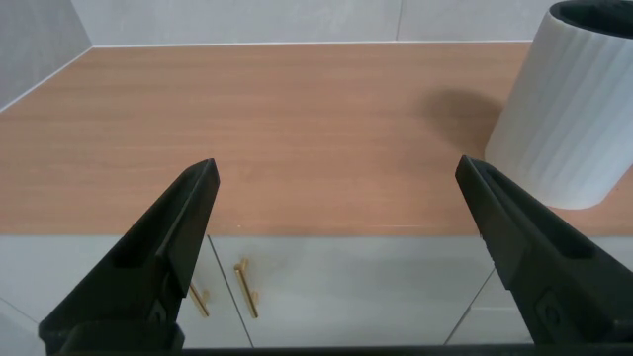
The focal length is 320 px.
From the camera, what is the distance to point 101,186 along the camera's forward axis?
418 mm

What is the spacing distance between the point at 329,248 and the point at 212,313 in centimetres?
28.9

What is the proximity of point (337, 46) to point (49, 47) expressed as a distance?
0.636 meters

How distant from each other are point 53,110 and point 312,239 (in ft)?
1.811

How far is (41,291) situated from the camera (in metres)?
0.470

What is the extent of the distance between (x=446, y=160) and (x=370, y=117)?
147mm

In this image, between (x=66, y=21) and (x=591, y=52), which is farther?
(x=66, y=21)

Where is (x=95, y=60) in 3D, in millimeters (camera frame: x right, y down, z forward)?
(-511, -282, 726)

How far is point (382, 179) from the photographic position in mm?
417

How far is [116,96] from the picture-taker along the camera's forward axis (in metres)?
0.600

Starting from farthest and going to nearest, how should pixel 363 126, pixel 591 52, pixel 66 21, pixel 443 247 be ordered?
pixel 66 21
pixel 363 126
pixel 443 247
pixel 591 52

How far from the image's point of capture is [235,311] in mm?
529

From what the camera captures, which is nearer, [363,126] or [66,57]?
[363,126]

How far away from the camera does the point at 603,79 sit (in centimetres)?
27.0

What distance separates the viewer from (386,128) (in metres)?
0.504

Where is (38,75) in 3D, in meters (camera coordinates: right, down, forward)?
(-0.580, -0.222, 0.651)

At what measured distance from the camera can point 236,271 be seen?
1.330ft

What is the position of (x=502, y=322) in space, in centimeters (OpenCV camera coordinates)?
(36.2, 27.2, 59.9)

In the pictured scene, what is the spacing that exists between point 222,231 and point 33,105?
51.8 centimetres

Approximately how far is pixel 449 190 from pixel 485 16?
0.573 m

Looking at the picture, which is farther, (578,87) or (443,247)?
(443,247)

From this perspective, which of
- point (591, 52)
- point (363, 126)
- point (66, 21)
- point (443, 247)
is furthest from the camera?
point (66, 21)

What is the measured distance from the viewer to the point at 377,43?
77.6cm
